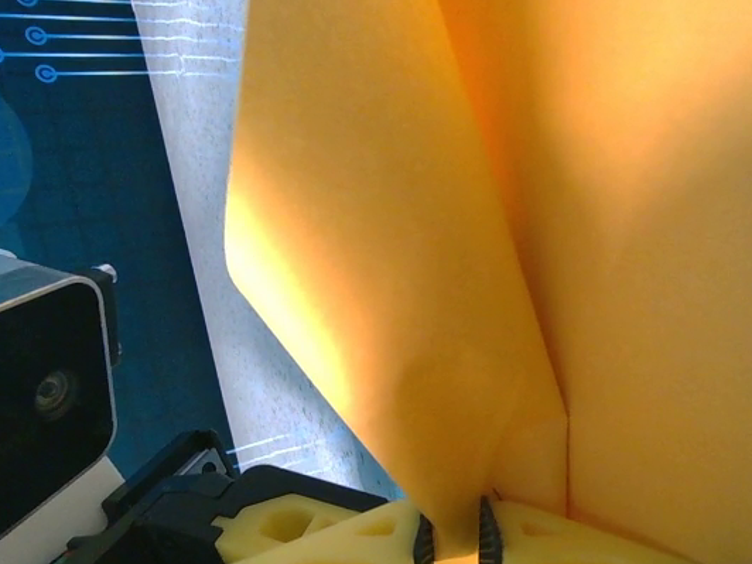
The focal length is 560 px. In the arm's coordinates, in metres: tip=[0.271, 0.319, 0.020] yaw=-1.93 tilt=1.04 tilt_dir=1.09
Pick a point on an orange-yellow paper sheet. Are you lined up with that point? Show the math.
Orange-yellow paper sheet: at (666, 139)
Going straight down, the gripper lands at: (458, 527)
Gap right in the picture ≈ 0.022 m
Gap up in the picture ≈ 0.063 m
Picture right, in the arm's axes = (cos(yaw), sin(yaw)) = (cos(-1.93), sin(-1.93)) = (-0.352, -0.936)
Picture up, in the arm's axes = (-sin(yaw), cos(yaw)) = (0.936, -0.352)
Move = gap right × picture right + gap up × picture up = 0.022 × (-0.352, -0.936) + 0.063 × (0.936, -0.352) = (0.051, -0.043) m
New position = tip + move = (0.271, 0.319) + (0.051, -0.043) = (0.322, 0.276) m
Length of the move = √(0.051² + (-0.043)²) = 0.067 m
Lined up (within 0.02 m)? 0.067 ≥ 0.02, so no
